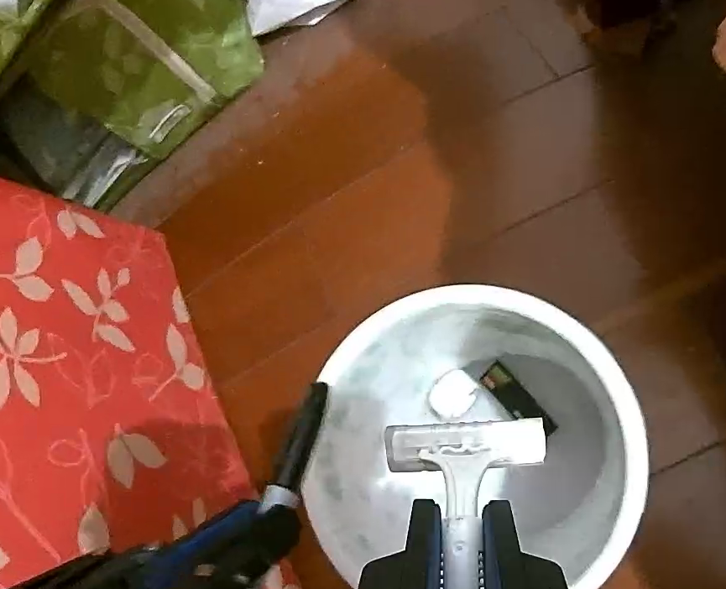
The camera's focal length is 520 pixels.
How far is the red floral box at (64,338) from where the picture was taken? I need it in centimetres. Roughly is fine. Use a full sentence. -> From the lens, the red floral box at (64,338) is about 38 cm away.
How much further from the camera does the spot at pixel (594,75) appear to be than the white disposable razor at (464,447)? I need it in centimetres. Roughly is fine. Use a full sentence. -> The extra depth of the spot at pixel (594,75) over the white disposable razor at (464,447) is 31 cm.
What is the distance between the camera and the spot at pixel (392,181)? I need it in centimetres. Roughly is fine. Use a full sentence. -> Along the camera's viewing axis, the spot at pixel (392,181) is 50 cm out.
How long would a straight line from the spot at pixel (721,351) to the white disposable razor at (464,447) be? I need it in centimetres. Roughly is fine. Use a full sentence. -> In the real scene, the spot at pixel (721,351) and the white disposable razor at (464,447) are separated by 34 cm, point to point.
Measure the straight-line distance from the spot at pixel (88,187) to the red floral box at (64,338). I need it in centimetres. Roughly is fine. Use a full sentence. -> The spot at pixel (88,187) and the red floral box at (64,338) are 37 cm apart.
